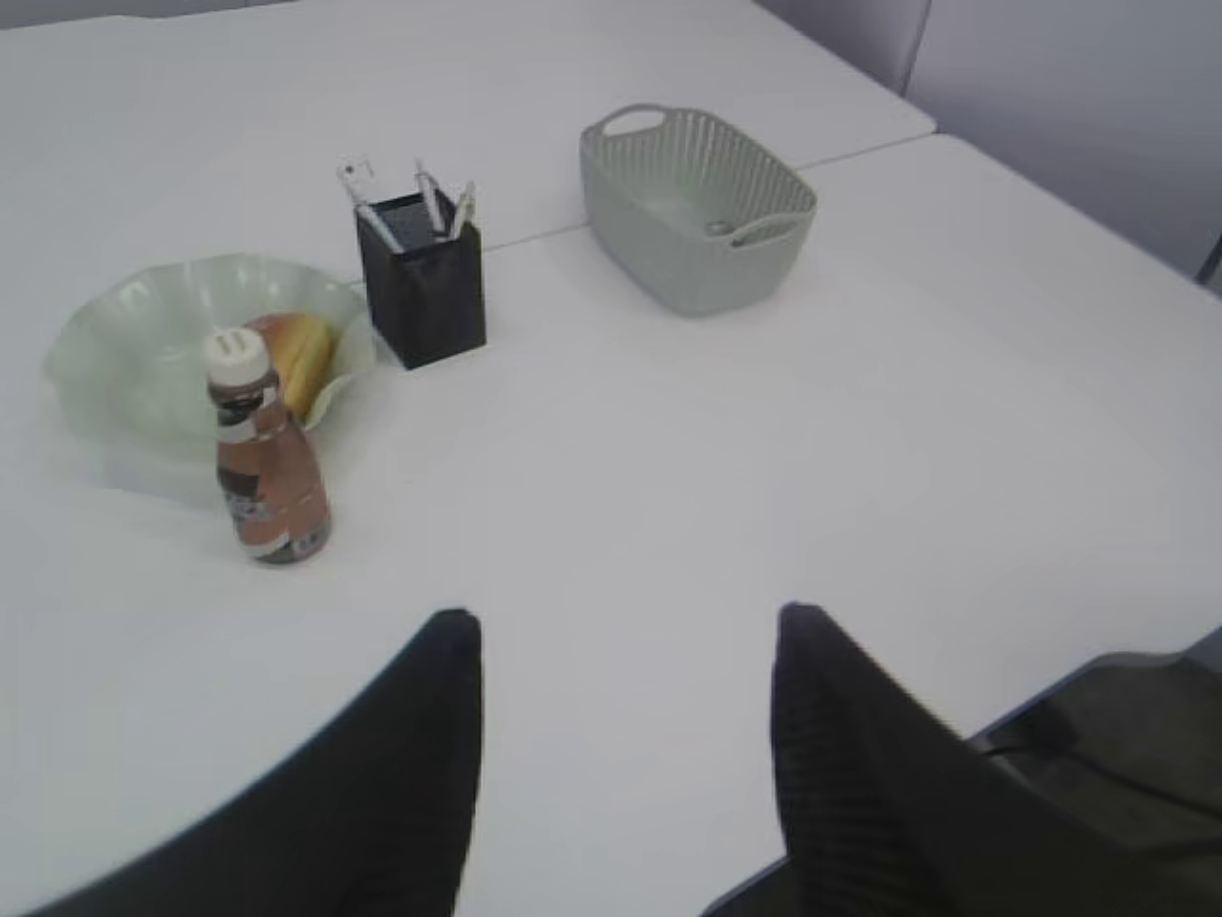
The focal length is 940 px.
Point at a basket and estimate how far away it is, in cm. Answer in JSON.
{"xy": [697, 211], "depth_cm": 93.1}
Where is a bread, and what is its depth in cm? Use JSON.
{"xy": [298, 339], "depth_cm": 67.8}
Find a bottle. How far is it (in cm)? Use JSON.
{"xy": [270, 476], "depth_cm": 54.7}
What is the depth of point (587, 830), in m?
0.503
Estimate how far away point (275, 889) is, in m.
0.063
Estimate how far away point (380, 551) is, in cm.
61.9
